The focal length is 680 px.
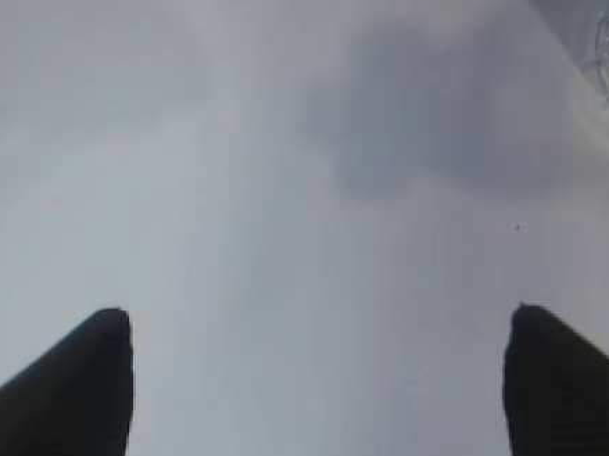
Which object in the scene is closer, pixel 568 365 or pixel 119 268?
pixel 568 365

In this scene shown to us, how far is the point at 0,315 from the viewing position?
0.249m

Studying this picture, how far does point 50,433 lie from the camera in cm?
8.9

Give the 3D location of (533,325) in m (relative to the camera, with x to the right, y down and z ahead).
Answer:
(0.036, 0.015, 0.110)

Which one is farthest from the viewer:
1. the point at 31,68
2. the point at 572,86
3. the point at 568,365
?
the point at 572,86

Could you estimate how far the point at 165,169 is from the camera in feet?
0.817

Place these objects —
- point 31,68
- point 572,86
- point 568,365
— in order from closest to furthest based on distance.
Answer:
point 568,365 → point 31,68 → point 572,86

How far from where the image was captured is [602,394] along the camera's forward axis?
0.090 m

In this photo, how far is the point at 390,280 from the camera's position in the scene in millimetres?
262

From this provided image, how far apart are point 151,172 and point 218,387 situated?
3.29 inches

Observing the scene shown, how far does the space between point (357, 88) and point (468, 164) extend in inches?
2.04

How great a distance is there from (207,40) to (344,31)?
2.00 inches

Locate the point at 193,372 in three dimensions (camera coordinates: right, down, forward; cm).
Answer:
(-4.1, 5.3, 25.9)

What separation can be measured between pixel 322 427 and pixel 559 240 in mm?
116

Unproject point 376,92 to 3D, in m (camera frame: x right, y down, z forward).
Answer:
(0.027, -0.051, 0.253)

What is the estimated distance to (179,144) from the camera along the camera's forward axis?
248 millimetres

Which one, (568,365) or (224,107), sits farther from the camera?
(224,107)

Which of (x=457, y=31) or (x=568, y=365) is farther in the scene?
(x=457, y=31)

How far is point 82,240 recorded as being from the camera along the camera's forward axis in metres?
0.249

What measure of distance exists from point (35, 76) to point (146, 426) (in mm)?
133

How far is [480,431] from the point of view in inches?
10.73

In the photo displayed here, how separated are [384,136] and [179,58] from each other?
3.20 inches

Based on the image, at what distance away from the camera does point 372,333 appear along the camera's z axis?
0.264 m
